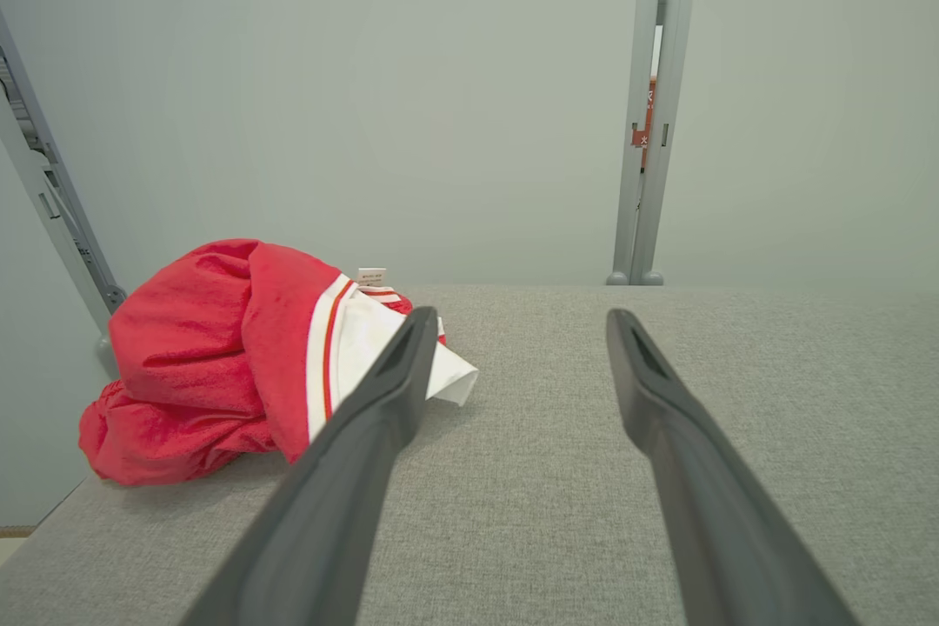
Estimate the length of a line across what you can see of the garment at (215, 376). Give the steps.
Physical span ≈ 16.4 cm
Edges: (138, 484), (305, 253)
Span in pixels = √((305 - 138)² + (484 - 253)²) = 285 px
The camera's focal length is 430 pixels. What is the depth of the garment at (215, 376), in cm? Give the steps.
Depth = focal length × physical span / span in pixels = 430 × 16.4 / 285 = 24.7 cm
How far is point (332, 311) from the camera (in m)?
0.270
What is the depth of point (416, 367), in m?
0.087
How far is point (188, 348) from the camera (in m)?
0.234
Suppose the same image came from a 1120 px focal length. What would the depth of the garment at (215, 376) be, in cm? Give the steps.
Depth = focal length × physical span / span in pixels = 1120 × 16.4 / 285 = 64.4 cm
